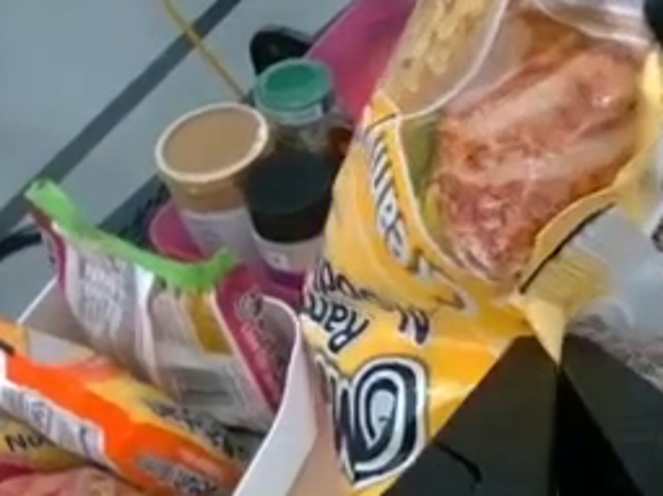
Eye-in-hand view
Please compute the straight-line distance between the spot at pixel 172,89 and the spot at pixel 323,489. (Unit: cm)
180.1 centimetres.
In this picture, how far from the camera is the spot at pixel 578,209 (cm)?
10.2 centimetres.
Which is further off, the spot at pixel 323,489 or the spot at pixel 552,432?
The spot at pixel 323,489.
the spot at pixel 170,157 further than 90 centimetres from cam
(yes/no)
No.
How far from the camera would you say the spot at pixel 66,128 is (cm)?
208.9 centimetres.
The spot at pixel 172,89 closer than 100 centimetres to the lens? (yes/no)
No.
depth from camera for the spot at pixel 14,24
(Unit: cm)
244.5 centimetres.
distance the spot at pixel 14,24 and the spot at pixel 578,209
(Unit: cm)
258.0 centimetres.
